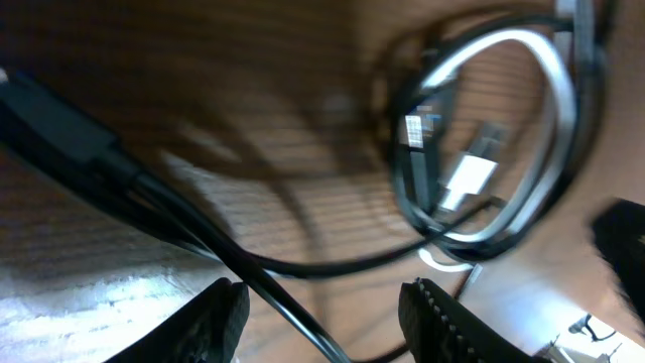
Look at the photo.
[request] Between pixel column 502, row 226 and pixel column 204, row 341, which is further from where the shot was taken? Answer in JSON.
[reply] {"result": "pixel column 502, row 226"}
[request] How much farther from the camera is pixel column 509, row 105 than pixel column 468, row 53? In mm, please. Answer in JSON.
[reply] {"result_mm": 38}
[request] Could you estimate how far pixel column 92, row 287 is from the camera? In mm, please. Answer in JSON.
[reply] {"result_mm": 83}
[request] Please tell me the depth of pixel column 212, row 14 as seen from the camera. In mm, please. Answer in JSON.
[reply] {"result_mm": 71}
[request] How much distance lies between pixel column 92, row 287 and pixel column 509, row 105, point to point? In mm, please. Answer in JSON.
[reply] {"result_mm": 176}
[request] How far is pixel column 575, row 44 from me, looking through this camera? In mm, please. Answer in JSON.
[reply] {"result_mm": 163}
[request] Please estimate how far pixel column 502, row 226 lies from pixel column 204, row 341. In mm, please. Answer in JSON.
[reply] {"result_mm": 186}
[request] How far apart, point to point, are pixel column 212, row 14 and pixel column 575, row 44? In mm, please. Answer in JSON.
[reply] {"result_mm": 180}
